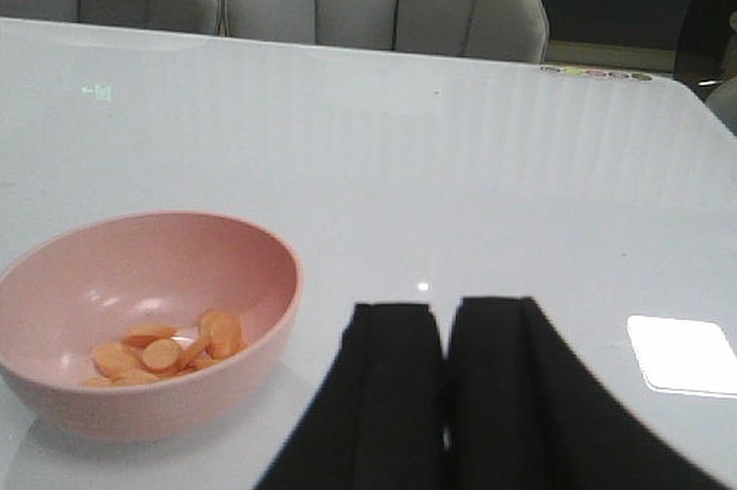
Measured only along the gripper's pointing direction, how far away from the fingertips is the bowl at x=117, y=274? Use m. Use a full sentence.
Only counting the approach direction, the bowl at x=117, y=274 is forward of the fingertip plane by 0.219 metres.
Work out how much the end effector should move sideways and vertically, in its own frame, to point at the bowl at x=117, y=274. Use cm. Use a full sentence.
To center the bowl at x=117, y=274 on the tool axis, the gripper moves 16.2 centimetres to the left and 11.0 centimetres down.
